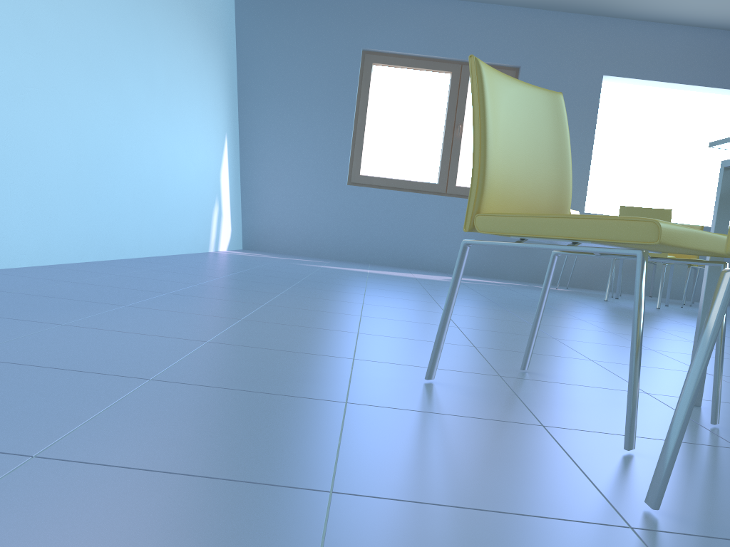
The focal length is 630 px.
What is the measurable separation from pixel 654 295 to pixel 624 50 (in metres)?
2.28

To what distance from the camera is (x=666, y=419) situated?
4.20 ft

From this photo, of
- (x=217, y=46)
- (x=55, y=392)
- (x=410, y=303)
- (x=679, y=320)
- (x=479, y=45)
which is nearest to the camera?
(x=55, y=392)

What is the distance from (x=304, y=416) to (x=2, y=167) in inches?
77.2

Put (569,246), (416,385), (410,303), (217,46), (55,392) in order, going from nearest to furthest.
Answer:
(55,392), (569,246), (416,385), (410,303), (217,46)

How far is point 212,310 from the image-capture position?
2.01 metres

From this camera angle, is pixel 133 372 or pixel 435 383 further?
pixel 435 383

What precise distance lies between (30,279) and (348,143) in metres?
3.99

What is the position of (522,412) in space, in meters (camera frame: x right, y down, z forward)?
(0.30, 0.26, 1.21)

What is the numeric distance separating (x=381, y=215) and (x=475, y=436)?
196 inches

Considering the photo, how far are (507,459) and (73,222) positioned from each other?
259 cm

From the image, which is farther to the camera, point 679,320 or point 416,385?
point 679,320

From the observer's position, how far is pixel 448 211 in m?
5.92

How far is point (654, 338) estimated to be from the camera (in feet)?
8.64

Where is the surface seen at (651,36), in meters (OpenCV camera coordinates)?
(2.62, -2.17, 5.79)

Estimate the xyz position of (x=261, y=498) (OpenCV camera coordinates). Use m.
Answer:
(-0.12, 0.25, 0.70)

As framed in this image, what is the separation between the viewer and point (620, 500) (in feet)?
2.69

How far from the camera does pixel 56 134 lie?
107 inches

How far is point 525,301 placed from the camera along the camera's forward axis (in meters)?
3.75

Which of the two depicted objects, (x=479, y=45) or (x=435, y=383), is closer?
(x=435, y=383)

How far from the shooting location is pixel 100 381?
42.6 inches

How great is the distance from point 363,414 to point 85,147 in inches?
96.1

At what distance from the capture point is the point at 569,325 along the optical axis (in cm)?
277
